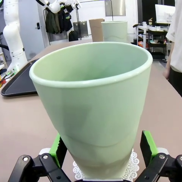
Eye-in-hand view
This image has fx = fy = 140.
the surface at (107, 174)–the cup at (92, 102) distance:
9cm
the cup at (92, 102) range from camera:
6cm
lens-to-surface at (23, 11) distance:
330cm
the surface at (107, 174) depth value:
11cm
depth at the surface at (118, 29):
38cm
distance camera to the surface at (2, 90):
41cm
